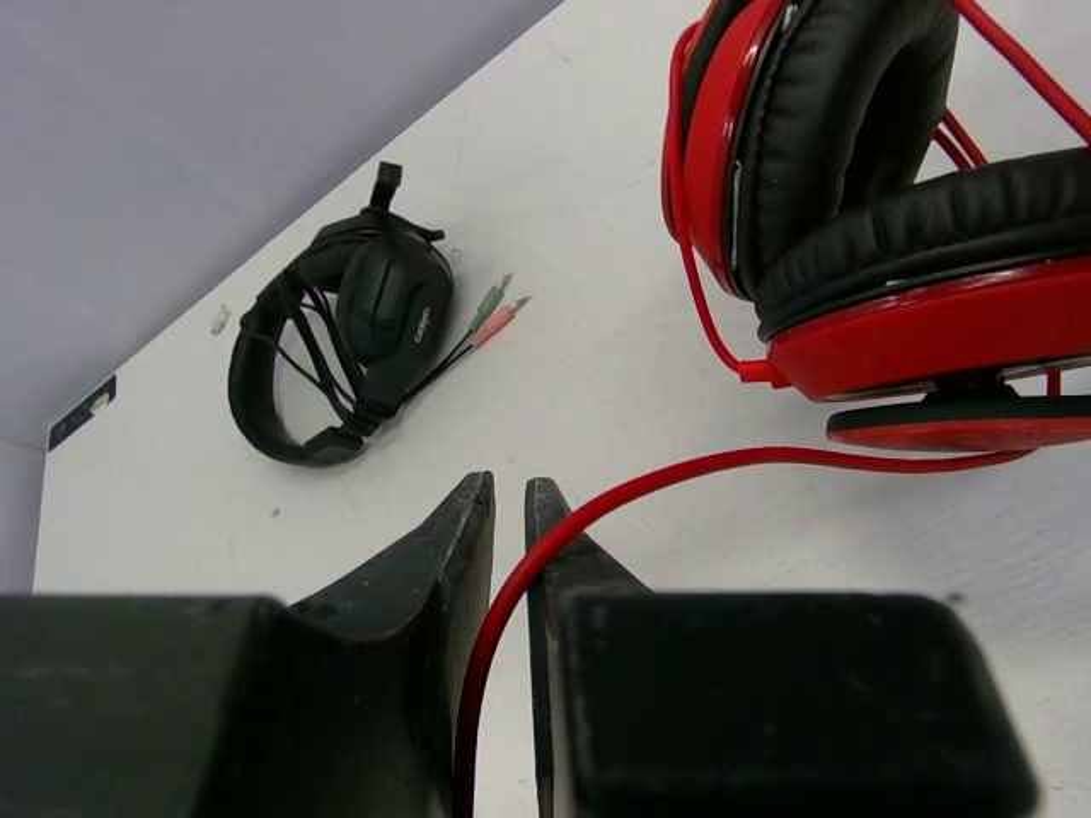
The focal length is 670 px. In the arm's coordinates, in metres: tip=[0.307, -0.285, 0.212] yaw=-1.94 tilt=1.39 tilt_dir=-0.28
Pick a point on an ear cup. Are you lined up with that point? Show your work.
Ear cup: pixel (1006, 213)
Spot straight below the gripper: (717, 632)
Gap right in the picture ≈ 0.106 m
Gap up in the picture ≈ 0.036 m
Picture right, in the arm's axes = (cos(yaw), sin(yaw)) = (cos(-1.94), sin(-1.94)) = (-0.361, -0.933)
Picture up, in the arm's axes = (-sin(yaw), cos(yaw)) = (0.933, -0.361)
Move = gap right × picture right + gap up × picture up = 0.106 × (-0.361, -0.933) + 0.036 × (0.933, -0.361) = (-0.005, -0.112) m
Target = tip + move = (0.307, -0.285) + (-0.005, -0.112) = (0.302, -0.397) m
Distance to move = √((-0.005)² + (-0.112)²) = 0.112 m
Lined up (within 0.02 m)? 0.112 ≥ 0.02, so no
